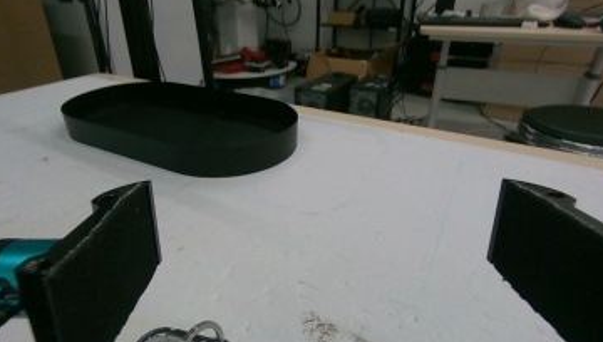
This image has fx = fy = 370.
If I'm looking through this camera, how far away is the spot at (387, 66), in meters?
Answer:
The spot at (387, 66) sits about 2.644 m away.
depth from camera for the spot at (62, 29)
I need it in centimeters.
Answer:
It's about 211.3 cm away.
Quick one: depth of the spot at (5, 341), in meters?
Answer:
About 0.177 m from the camera.
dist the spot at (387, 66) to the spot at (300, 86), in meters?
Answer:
Roughly 1.160 m.
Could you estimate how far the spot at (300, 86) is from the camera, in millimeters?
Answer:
Roughly 1726 mm from the viewpoint.
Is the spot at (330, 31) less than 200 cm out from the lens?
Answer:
no
